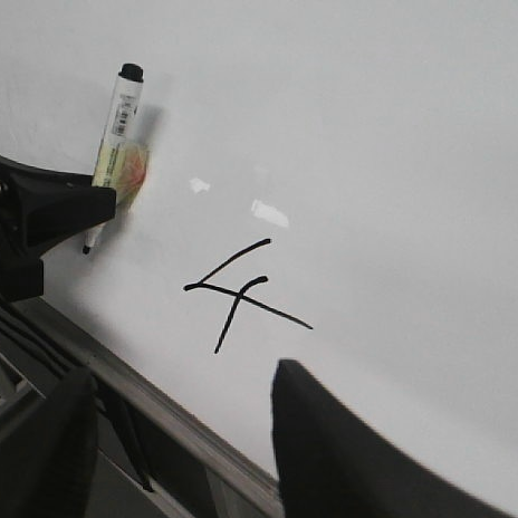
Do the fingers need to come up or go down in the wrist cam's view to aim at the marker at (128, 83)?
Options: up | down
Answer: up
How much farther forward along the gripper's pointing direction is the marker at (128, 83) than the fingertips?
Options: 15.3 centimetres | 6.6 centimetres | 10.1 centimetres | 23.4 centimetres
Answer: 23.4 centimetres
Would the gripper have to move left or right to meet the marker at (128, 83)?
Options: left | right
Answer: left
